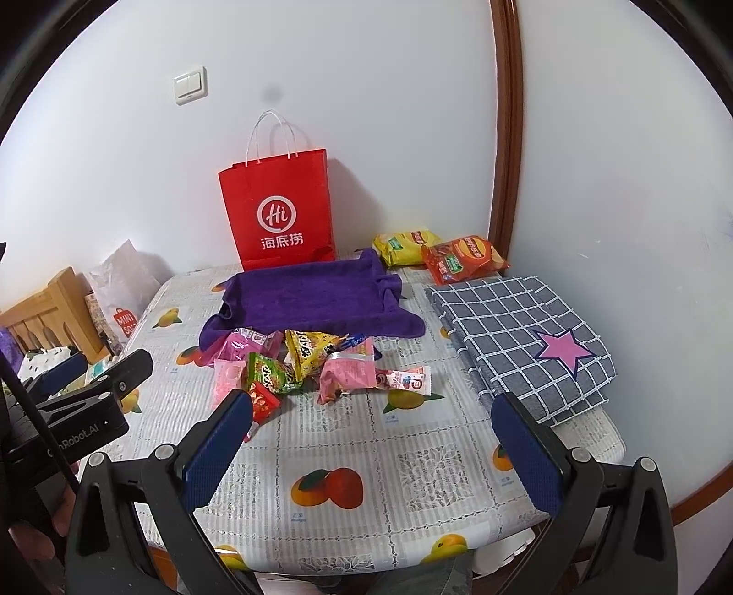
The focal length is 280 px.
Next: the surface at (176, 135) or the surface at (543, 462), which is closer to the camera? Answer: The surface at (543, 462).
Is the camera closer to the surface at (338, 486) than to the surface at (533, 116)? Answer: Yep.
The surface at (176, 135) to the surface at (533, 116), how far? (Unit: inches) No need to be exact. Answer: 35 in.
nearer the camera? the surface at (135, 249) or the surface at (241, 343) Answer: The surface at (241, 343).
distance camera the surface at (369, 518)
(Unit: inches) No need to be exact. Answer: 10 in.
